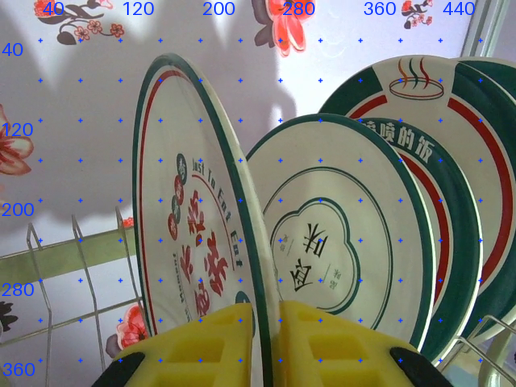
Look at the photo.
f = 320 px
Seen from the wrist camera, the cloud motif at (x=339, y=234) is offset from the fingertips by 4.4 centimeters to the right.
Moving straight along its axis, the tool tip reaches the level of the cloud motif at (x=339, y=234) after 8.8 centimeters.
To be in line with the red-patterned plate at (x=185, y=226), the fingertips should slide 4.1 centimeters to the left.
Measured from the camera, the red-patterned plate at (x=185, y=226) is 16.4 centimeters away.
